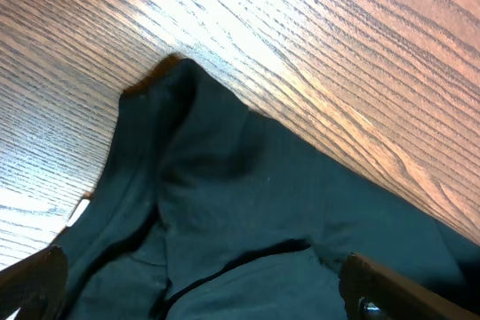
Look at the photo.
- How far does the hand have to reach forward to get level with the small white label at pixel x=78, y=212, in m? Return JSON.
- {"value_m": 0.093}
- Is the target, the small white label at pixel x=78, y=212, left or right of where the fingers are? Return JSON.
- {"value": "left"}
